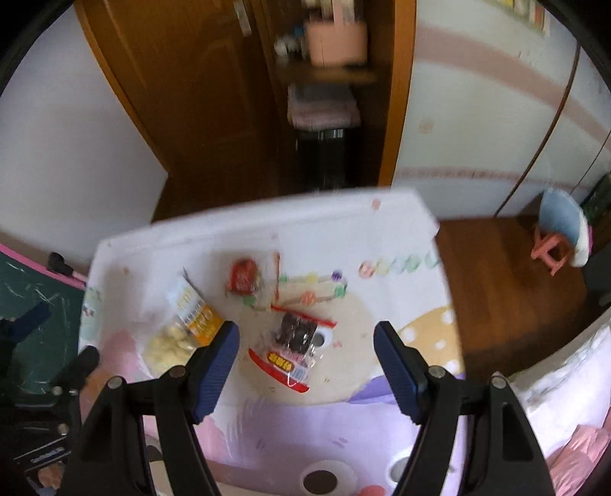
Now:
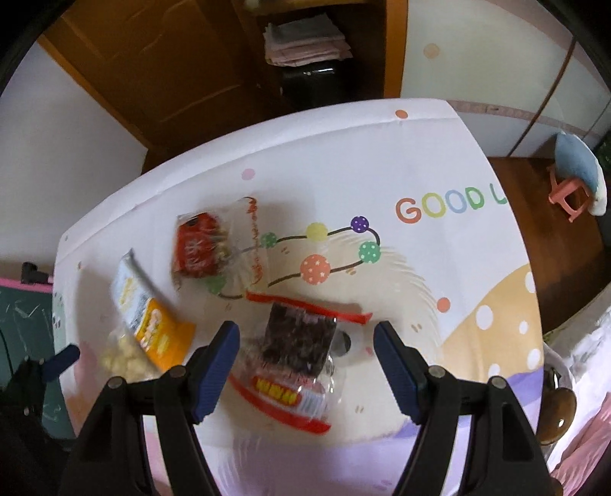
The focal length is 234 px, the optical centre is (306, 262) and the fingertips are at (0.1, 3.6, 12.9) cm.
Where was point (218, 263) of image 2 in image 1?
[255, 288]
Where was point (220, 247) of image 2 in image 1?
[257, 280]
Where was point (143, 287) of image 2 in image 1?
[197, 295]
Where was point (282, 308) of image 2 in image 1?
[290, 314]
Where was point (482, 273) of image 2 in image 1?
[409, 309]
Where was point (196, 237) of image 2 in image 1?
[244, 272]
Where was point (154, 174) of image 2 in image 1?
[204, 220]
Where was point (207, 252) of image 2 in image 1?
[250, 281]
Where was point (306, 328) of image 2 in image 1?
[300, 327]
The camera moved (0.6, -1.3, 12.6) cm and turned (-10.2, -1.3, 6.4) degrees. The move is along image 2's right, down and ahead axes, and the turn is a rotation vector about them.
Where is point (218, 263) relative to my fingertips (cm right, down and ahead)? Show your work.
Match in image 1: (255, 288)
Lens distortion: small
Without the rotation = (255, 288) rotated by (10.2, 1.3, -6.4) degrees = (262, 251)
Disparity in x = 262 - 218 = 44 px
Pixels from centre = 262 - 306 = -44 px
Depth = (focal length · move right - pixels from centre · move ahead) / disparity = (234 · 0.6 - (-44) · 12.6) / 44 = (140.4 - (-554.4)) / 44 = 694.8 / 44 = 15.8 cm
Right of the camera ≈ -6.2 cm
Down from the camera ≈ 0.0 cm
Offset = (right, down, depth) - fingertips = (-6.2, 0.0, 15.8) - (0.1, 3.6, 12.9) = (-6.3, -3.6, 2.9) cm
Between the fingers? no
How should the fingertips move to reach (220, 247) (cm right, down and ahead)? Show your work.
Match in image 1: (257, 280)
Lens distortion: too large to triangulate
Depth by eye ≈ 15.1 cm
Right of the camera ≈ -5.8 cm
Down from the camera ≈ -1.0 cm
Offset = (right, down, depth) - fingertips = (-5.8, -1.0, 15.1) - (0.1, 3.6, 12.9) = (-5.9, -4.6, 2.2) cm
Between the fingers? no
